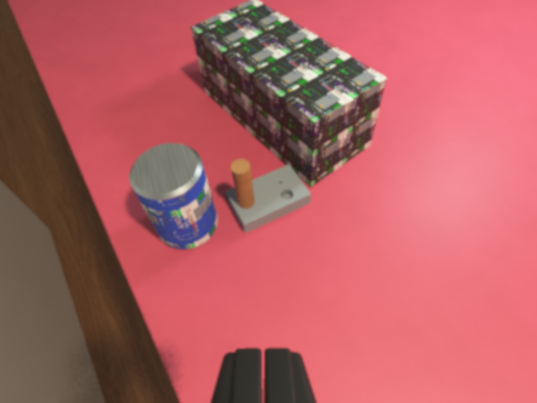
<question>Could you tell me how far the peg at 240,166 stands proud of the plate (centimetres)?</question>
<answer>6.7</answer>
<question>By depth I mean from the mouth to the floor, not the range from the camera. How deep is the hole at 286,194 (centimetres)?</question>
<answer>1.0</answer>
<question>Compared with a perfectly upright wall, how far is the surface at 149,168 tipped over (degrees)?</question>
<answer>90</answer>
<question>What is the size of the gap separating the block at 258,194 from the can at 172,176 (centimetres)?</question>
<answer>1.9</answer>
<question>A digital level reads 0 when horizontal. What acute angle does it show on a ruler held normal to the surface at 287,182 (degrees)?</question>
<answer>89</answer>
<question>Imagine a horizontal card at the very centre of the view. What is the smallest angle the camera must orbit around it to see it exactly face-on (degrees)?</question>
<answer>35</answer>
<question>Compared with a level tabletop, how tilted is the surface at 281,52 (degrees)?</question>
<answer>0</answer>
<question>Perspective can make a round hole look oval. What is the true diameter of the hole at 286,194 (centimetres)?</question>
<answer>1.5</answer>
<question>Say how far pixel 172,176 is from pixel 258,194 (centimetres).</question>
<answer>12.6</answer>
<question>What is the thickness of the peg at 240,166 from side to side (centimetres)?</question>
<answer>2.1</answer>
